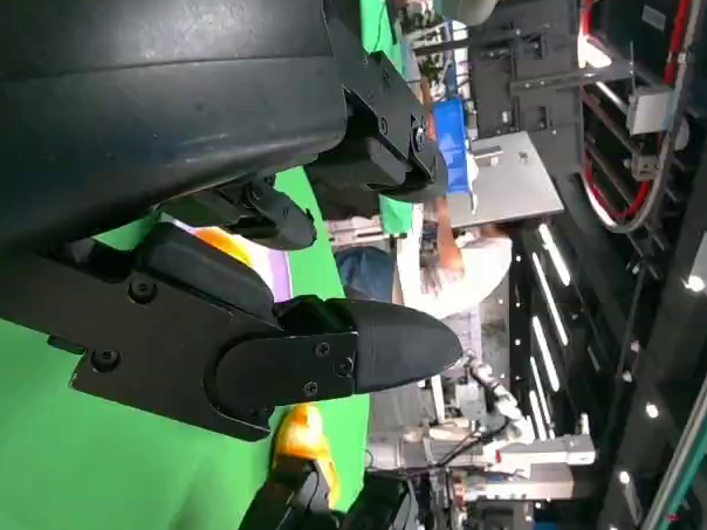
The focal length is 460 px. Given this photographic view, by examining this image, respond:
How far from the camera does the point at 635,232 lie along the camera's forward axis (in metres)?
4.869

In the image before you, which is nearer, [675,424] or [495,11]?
[495,11]

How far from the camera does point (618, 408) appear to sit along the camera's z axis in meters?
5.130

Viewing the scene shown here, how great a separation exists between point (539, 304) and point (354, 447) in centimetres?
575.3

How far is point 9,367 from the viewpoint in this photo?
183mm

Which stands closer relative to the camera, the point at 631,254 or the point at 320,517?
the point at 320,517

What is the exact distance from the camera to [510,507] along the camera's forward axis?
9.709 ft

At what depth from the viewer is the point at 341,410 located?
65.8 cm

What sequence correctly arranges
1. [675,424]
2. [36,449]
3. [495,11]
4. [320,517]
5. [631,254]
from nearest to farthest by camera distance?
[36,449]
[320,517]
[495,11]
[675,424]
[631,254]

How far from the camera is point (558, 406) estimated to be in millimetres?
5900

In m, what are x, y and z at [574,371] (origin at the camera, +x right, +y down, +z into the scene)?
(2.823, 1.369, 5.848)

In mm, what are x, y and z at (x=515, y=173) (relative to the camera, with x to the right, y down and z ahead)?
(578, -327, 1640)

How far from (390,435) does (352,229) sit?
2.251 meters

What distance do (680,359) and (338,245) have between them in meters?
4.265

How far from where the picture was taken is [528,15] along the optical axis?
7.655 ft

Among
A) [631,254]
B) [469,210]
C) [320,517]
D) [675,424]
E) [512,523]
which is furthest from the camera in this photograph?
[631,254]

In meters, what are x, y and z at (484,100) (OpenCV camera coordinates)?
(0.704, -0.896, 2.483)

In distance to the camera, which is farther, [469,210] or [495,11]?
[495,11]

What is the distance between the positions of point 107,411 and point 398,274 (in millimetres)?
1134

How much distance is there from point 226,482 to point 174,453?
7.1 centimetres

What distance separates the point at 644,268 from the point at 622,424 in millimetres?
1957

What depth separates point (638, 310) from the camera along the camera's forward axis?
467.9 centimetres

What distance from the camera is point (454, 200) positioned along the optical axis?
58.57 inches
